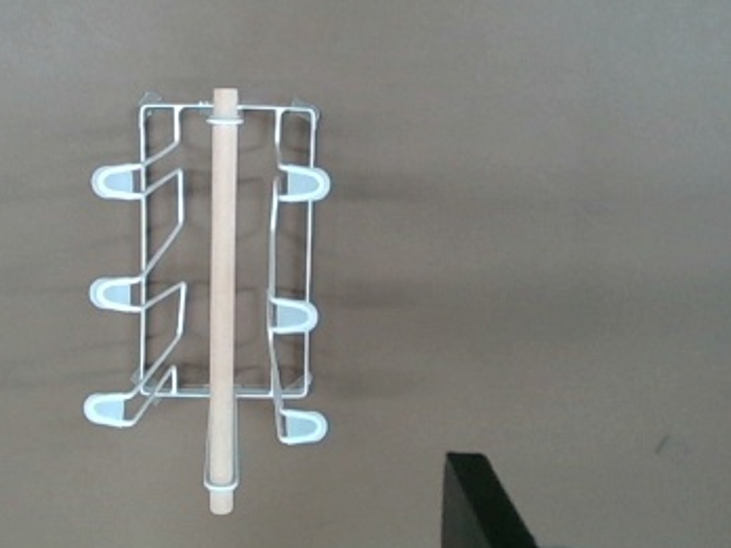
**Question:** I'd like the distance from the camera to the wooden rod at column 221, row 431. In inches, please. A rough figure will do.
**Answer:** 19 inches

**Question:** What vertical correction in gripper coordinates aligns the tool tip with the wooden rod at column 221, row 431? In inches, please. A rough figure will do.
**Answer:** down by 4 inches

